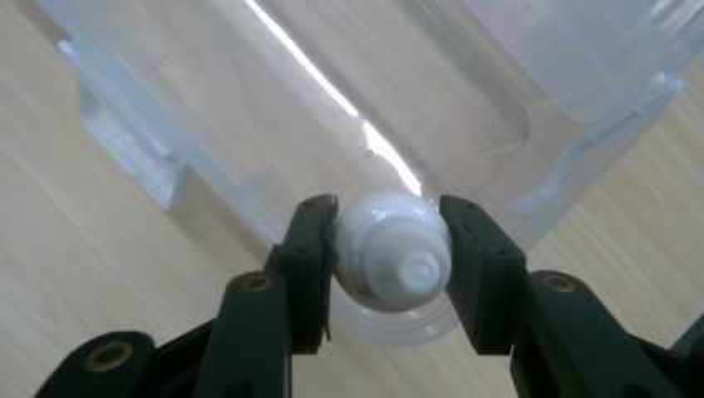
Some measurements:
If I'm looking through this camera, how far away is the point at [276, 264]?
79 millimeters.
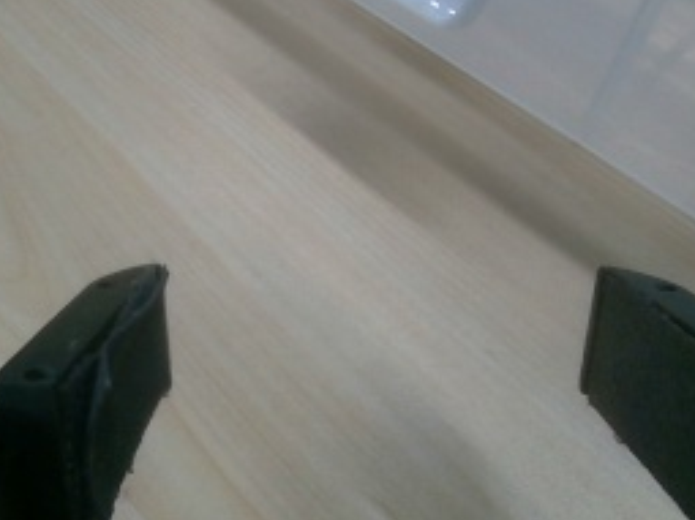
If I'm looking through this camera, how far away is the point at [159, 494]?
138 millimeters.
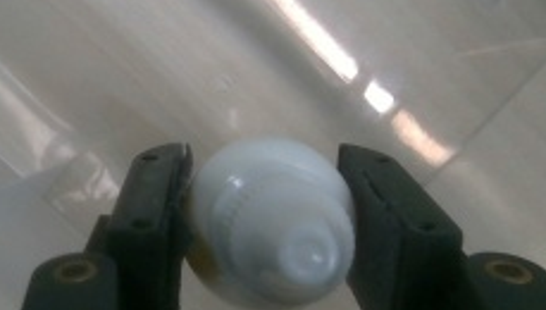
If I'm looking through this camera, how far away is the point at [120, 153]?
170 millimeters.
